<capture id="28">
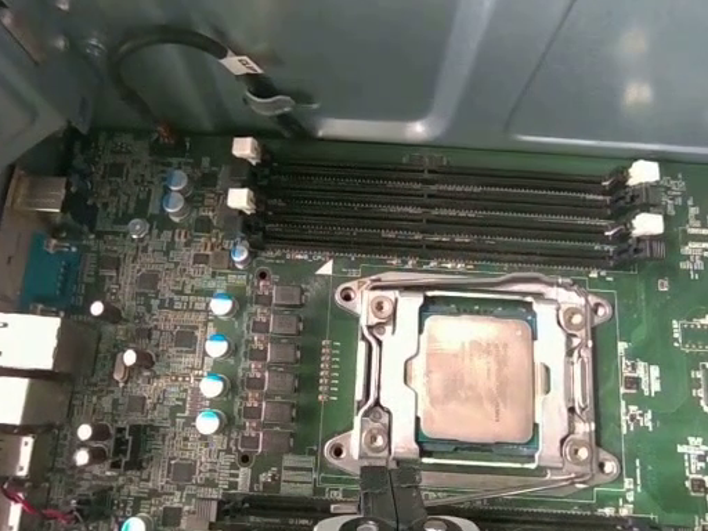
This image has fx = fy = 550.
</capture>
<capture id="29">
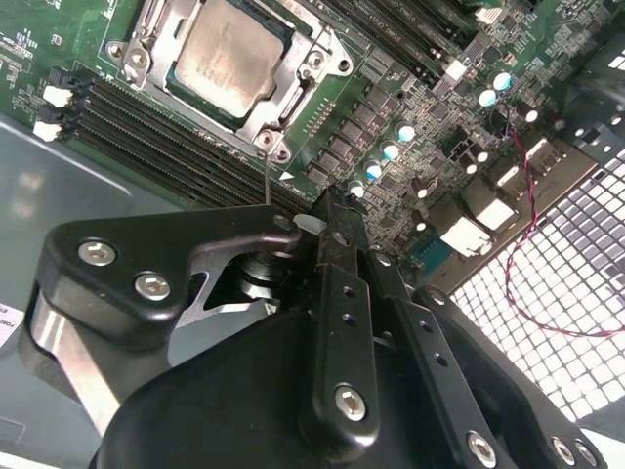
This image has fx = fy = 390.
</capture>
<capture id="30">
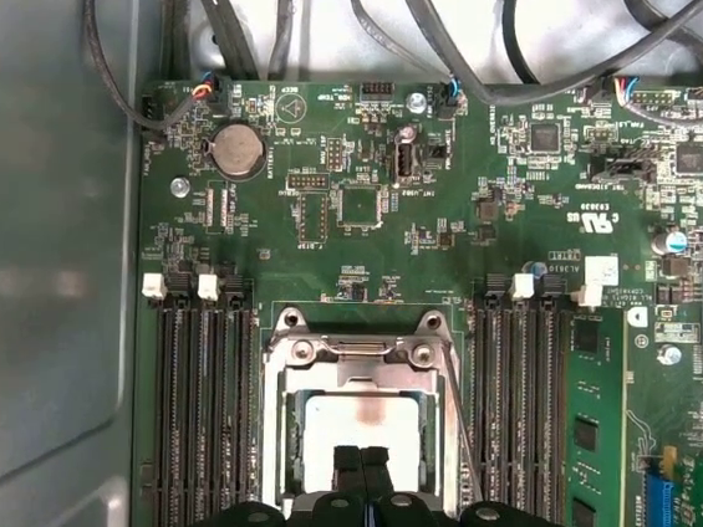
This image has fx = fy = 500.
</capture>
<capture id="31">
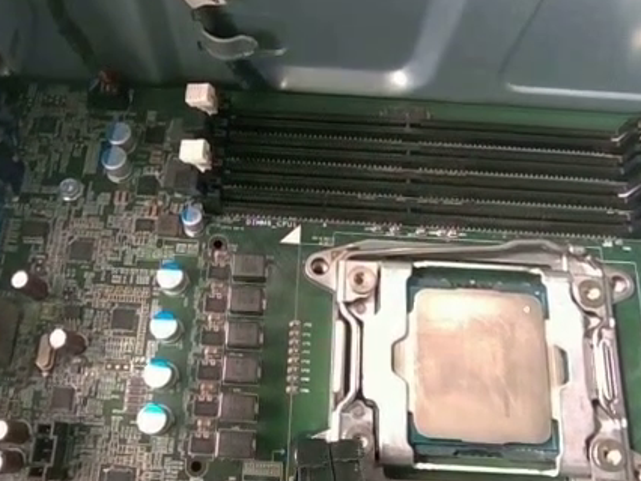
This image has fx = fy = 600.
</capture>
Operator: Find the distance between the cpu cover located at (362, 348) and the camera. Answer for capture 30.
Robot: 18.9 centimeters
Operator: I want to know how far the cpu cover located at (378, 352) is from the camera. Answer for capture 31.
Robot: 17.3 centimeters
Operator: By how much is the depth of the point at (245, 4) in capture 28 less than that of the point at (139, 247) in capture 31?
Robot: 2.8 centimeters
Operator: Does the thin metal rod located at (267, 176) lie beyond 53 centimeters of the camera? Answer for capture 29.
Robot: No
